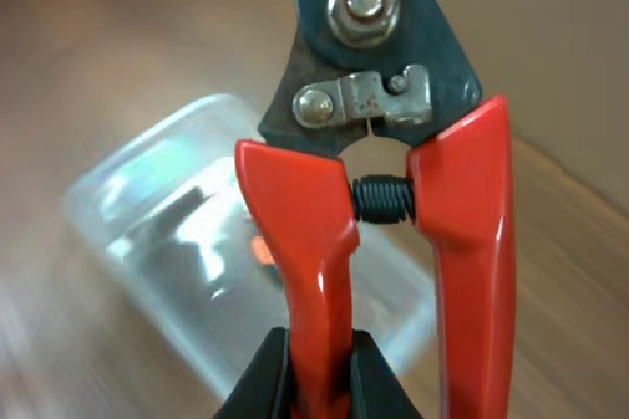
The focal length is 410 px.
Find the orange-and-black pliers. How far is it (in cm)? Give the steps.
Pixel: (379, 75)
Opposite edges: (245, 199), (511, 202)
Size in pixels = √((511 − 245)² + (202 − 199)²) = 266 px
Physical size ≈ 5.0 cm
Distance = focal length × physical size ÷ size in pixels = 410 × 5.0 ÷ 266 = 7.7 cm
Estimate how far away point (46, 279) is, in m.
0.425
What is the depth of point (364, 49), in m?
0.075
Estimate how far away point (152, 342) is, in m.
0.403
